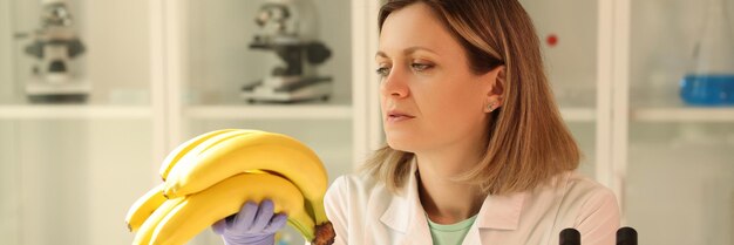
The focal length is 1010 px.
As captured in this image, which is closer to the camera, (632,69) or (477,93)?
(477,93)

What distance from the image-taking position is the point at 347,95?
2.87m

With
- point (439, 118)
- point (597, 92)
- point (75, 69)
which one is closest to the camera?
point (439, 118)

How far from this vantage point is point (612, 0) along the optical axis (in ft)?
8.13

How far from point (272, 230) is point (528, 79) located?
542mm

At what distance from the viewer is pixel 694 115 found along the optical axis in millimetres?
2539

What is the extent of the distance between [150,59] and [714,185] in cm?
156

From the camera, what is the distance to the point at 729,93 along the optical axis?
2584mm

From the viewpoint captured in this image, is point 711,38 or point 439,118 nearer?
point 439,118

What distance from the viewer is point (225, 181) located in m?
1.20

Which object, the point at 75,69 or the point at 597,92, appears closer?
the point at 597,92

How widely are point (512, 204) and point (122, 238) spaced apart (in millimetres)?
1817

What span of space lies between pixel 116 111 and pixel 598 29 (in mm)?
1351

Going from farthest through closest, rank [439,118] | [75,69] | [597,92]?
1. [75,69]
2. [597,92]
3. [439,118]

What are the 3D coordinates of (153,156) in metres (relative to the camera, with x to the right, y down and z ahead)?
(-0.60, 0.09, 2.81)

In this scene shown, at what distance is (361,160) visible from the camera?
106 inches

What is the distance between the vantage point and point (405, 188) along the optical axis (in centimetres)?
172

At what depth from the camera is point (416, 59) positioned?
1521mm

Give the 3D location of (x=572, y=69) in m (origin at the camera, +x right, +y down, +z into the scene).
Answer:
(0.55, -0.14, 2.72)

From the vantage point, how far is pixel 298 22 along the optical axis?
2.81 metres

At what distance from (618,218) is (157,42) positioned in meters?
1.52

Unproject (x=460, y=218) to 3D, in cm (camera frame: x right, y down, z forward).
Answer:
(15, 16, 165)

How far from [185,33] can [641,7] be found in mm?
1230
